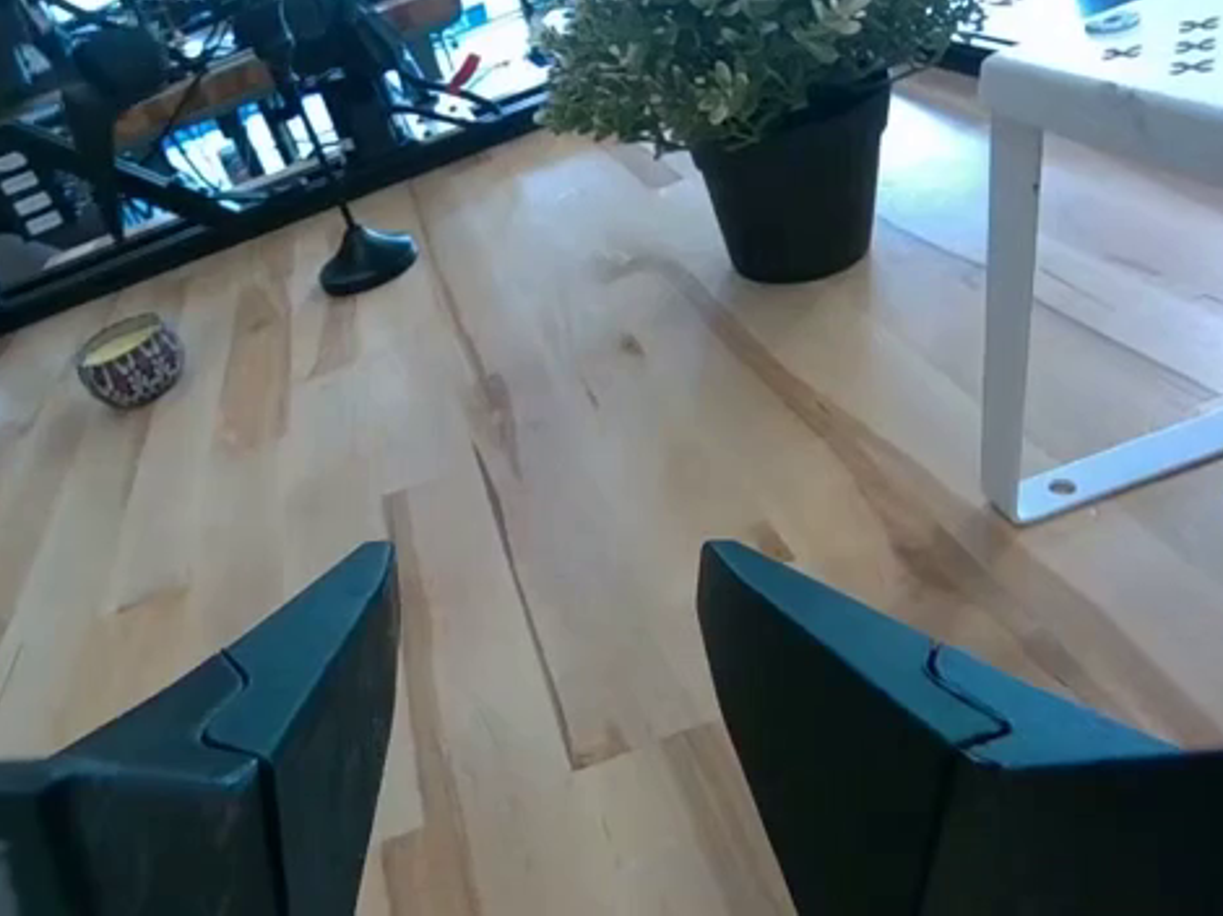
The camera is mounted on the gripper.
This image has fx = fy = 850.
[request] What width must the gripper clear to close on the small round patterned bowl?
A: 6 cm B: 3 cm
[reply] A: 6 cm
